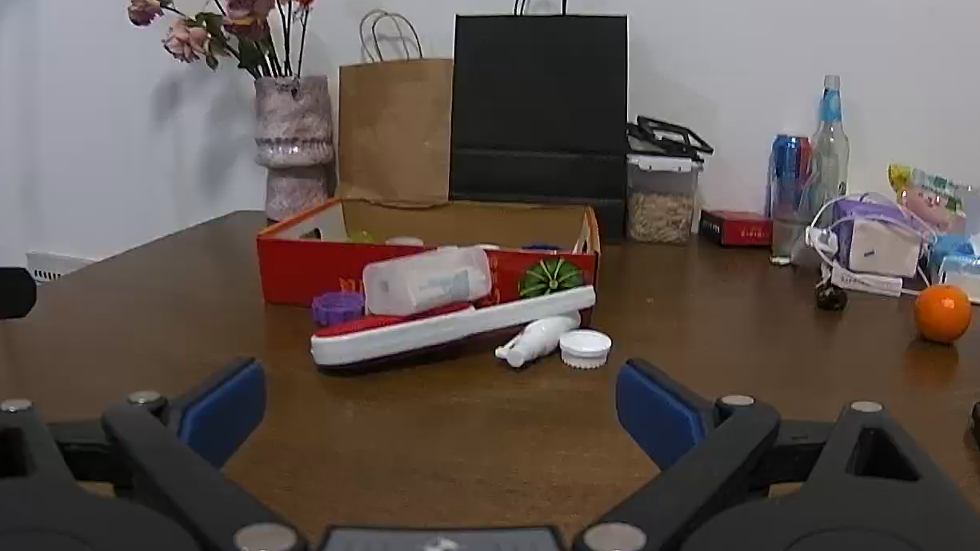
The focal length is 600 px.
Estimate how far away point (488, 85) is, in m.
0.836
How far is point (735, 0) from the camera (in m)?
0.806
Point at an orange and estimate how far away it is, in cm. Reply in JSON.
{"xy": [942, 309], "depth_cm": 41.2}
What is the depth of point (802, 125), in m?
0.817
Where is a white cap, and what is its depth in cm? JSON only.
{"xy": [586, 349], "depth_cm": 44.0}
